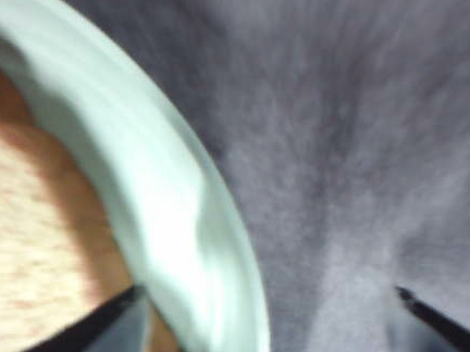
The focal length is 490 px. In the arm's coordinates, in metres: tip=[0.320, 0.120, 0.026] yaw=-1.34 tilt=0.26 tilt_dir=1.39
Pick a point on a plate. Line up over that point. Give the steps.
Plate: at (180, 233)
Going straight down, the gripper lands at: (270, 289)
Error right in the image ≈ -0.032 m
Error up in the image ≈ 0.009 m
Image right, in the arm's axes = (cos(yaw), sin(yaw)) = (cos(-1.34), sin(-1.34)) = (0.229, -0.973)
Image up, in the arm's axes = (-sin(yaw), cos(yaw)) = (0.973, 0.229)
Move = error right × image right + error up × image up = -0.032 × (0.229, -0.973) + 0.009 × (0.973, 0.229) = (0.001, 0.033) m
Target = tip + move = (0.320, 0.120) + (0.001, 0.033) = (0.321, 0.153) m
Length of the move = √(0.001² + 0.033²) = 0.033 m
Lined up before moving (within 0.02 m)? 0.033 ≥ 0.02, so no
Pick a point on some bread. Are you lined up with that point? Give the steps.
Bread: at (17, 258)
Going straight down, the gripper lands at: (270, 289)
Error right in the image ≈ -0.076 m
Error up in the image ≈ 0.004 m
Image right, in the arm's axes = (cos(yaw), sin(yaw)) = (cos(-1.34), sin(-1.34)) = (0.229, -0.973)
Image up, in the arm's axes = (-sin(yaw), cos(yaw)) = (0.973, 0.229)
Move = error right × image right + error up × image up = -0.076 × (0.229, -0.973) + 0.004 × (0.973, 0.229) = (-0.014, 0.075) m
Target = tip + move = (0.320, 0.120) + (-0.014, 0.075) = (0.306, 0.195) m
Length of the move = √((-0.014)² + 0.075²) = 0.076 m
Lined up (within 0.02 m)? 0.076 ≥ 0.02, so no
